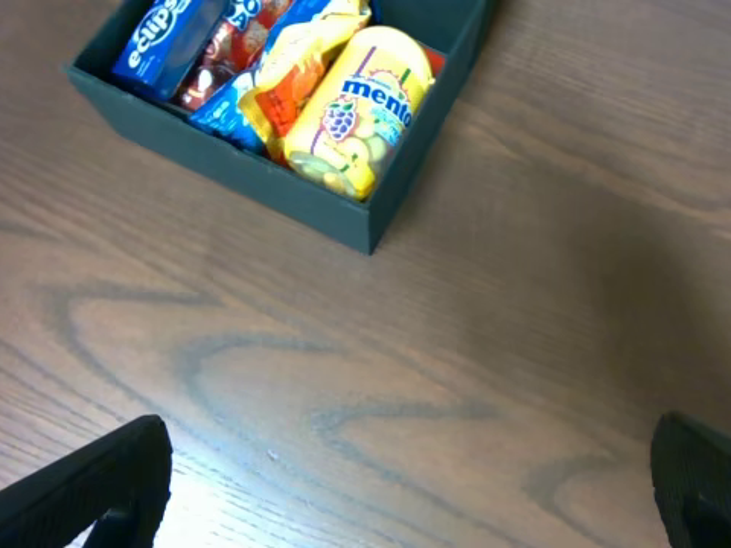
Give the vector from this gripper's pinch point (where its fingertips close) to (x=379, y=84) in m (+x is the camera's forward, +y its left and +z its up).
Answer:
(0.171, -0.001, 0.137)

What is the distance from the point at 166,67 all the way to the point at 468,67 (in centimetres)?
20.6

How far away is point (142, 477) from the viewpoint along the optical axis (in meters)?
0.092

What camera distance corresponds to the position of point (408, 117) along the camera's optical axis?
0.912ft

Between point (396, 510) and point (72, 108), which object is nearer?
point (396, 510)

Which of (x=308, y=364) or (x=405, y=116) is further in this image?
(x=308, y=364)

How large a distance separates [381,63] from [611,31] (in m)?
0.250

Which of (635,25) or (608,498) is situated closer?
(608,498)

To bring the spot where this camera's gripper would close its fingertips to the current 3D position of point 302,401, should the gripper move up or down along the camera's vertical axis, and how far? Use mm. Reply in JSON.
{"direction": "down", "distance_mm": 46}

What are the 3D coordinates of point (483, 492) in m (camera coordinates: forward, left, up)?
(0.297, -0.073, -0.134)

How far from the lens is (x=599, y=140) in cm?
36.6

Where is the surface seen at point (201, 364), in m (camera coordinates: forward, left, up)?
(0.323, 0.103, -0.058)

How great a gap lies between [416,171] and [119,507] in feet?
0.988

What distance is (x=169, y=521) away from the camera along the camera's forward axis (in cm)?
29.7

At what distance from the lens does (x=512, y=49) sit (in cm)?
39.0

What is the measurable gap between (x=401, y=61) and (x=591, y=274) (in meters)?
0.193

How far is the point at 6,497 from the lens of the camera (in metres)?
0.070

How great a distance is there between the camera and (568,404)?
31.1 cm

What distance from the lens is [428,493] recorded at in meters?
0.298

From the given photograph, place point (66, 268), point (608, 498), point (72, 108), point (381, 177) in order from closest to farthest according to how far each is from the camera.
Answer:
point (381, 177) → point (608, 498) → point (66, 268) → point (72, 108)

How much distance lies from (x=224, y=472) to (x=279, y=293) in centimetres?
11.5

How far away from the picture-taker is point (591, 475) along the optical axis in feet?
0.979

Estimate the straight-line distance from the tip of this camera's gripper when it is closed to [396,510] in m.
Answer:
0.229

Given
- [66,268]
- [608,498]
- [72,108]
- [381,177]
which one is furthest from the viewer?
[72,108]

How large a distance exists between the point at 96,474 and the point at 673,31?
498mm

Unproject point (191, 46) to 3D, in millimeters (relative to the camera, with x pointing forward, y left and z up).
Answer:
(310, 106, 140)

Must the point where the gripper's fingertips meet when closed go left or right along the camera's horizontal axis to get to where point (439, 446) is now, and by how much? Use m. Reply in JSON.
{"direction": "right", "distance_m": 0.039}
